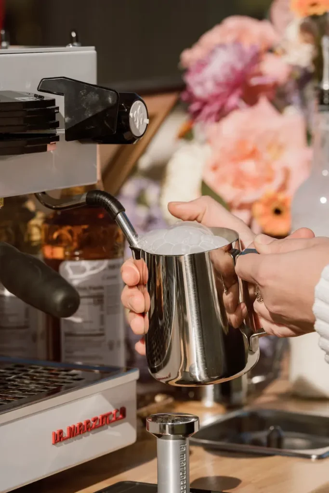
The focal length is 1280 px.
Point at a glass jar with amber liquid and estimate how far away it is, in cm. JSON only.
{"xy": [92, 280], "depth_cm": 106.4}
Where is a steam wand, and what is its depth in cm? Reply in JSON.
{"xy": [94, 201], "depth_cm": 95.7}
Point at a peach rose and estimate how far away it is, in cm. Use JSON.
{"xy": [256, 155], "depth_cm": 123.9}
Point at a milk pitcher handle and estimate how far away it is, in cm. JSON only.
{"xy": [235, 257], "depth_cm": 88.2}
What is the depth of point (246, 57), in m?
1.275
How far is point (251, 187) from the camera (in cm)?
122.9
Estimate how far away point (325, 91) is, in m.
1.138
